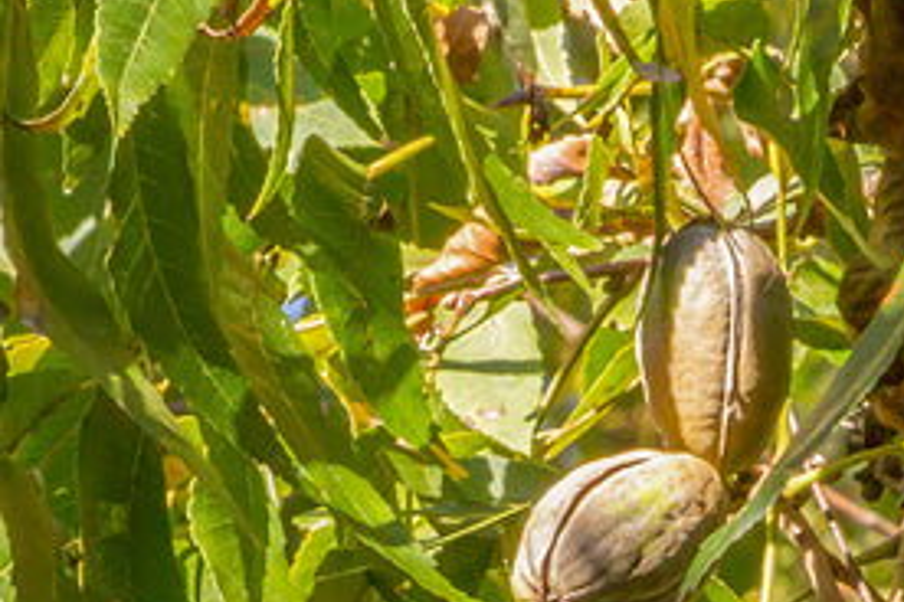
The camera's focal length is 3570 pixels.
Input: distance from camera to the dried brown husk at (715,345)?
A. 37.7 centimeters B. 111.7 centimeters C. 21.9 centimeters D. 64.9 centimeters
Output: D. 64.9 centimeters
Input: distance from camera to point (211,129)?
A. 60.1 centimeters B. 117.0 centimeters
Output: A. 60.1 centimeters
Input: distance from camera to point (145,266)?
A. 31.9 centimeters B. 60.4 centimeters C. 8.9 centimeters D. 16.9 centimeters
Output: B. 60.4 centimeters
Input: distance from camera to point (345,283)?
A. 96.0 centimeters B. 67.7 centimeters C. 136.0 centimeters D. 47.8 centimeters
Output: B. 67.7 centimeters
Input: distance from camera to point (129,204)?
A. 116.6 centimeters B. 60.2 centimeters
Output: B. 60.2 centimeters
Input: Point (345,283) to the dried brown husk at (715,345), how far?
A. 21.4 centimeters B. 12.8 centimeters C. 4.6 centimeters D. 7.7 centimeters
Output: D. 7.7 centimeters
